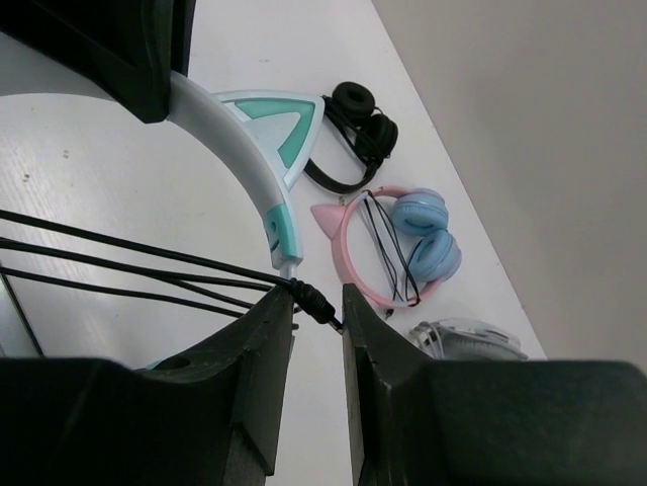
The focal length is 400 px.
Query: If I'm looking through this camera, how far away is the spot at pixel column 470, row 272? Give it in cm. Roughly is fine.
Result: About 70cm
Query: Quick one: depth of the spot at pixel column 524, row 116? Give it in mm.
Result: About 642mm
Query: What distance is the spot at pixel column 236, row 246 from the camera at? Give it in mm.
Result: About 465mm
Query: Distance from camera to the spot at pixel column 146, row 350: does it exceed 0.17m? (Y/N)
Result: Y
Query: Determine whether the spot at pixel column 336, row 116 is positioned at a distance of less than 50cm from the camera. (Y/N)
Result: N
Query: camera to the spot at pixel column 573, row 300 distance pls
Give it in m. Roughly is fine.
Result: About 0.69m
